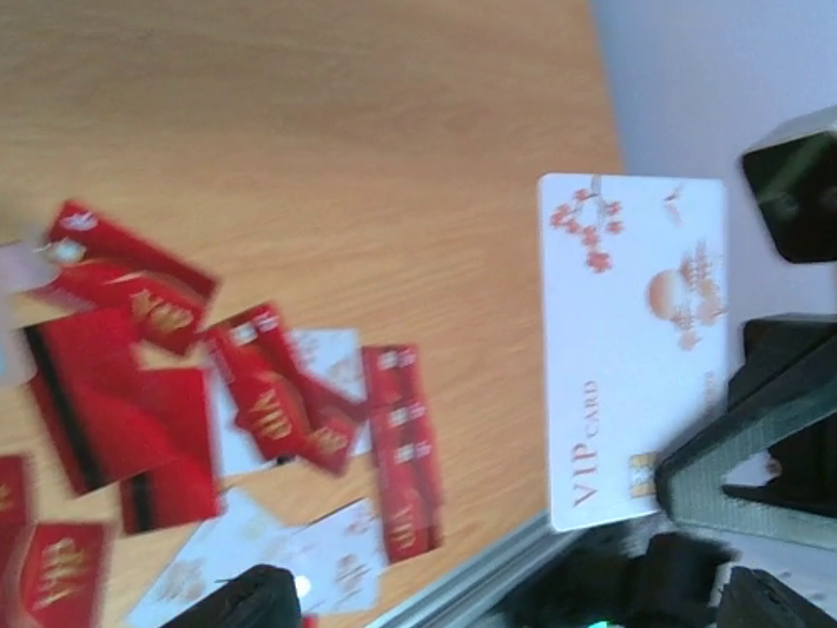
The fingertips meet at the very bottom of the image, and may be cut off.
the white blossom-printed VIP card at x=630, y=244 vertical offset from gripper line, end-effector frame	30 mm up
required lateral move for the white blossom-printed VIP card at x=630, y=244	right
axial distance tip to the white blossom-printed VIP card at x=630, y=244	86 mm
